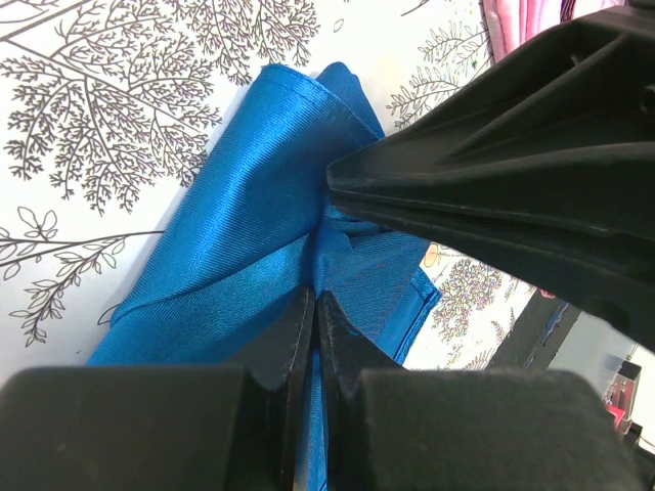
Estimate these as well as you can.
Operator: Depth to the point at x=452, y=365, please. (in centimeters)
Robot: Approximately 25.9 cm
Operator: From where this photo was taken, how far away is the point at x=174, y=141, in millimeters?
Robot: Approximately 109 mm
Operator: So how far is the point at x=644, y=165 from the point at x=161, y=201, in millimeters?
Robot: Approximately 107 mm
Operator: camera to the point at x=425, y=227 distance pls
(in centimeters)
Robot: Approximately 10.7 cm
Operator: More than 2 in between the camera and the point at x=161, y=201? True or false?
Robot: True
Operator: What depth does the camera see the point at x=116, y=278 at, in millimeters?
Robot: Approximately 109 mm
